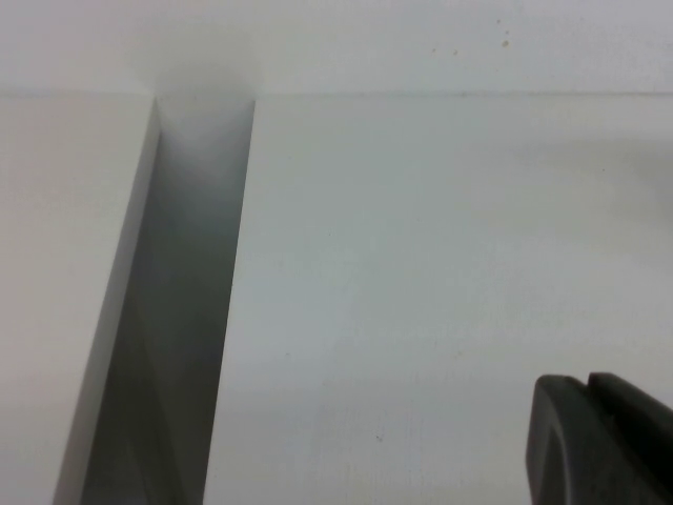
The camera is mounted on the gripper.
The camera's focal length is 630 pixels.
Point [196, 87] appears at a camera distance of 56 cm.
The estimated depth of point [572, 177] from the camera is 49 cm.
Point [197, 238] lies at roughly 67 cm from the camera.
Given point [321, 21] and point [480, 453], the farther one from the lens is point [321, 21].
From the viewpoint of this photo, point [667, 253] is 42 cm away.
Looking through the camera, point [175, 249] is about 68 cm away.
